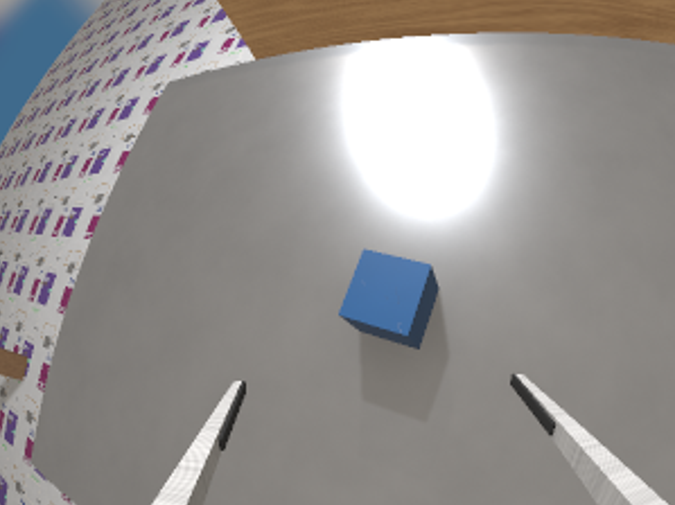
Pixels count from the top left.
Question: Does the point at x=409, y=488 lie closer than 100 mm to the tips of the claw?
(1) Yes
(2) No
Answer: (2) No

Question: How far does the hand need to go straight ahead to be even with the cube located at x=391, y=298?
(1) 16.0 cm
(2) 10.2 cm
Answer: (2) 10.2 cm

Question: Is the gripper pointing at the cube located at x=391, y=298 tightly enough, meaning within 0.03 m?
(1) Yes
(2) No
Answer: (1) Yes

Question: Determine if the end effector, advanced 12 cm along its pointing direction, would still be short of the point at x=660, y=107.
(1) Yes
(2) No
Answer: (1) Yes

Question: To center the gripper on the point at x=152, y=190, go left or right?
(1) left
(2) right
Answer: (1) left

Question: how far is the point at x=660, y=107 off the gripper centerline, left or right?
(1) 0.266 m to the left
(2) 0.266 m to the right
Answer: (2) 0.266 m to the right

